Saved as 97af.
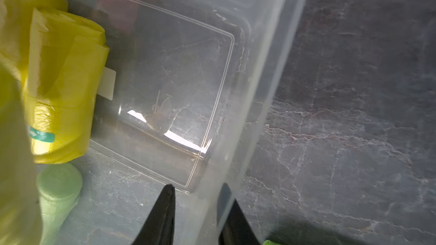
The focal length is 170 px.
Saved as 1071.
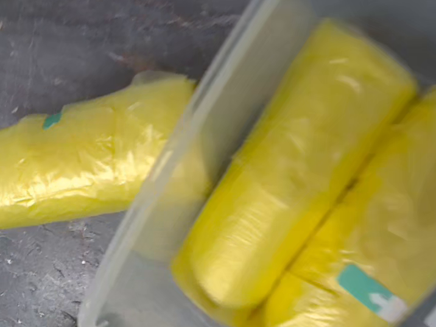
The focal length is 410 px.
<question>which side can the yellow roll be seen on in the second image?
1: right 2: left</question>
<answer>1</answer>
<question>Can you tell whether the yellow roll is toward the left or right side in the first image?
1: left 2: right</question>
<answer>1</answer>
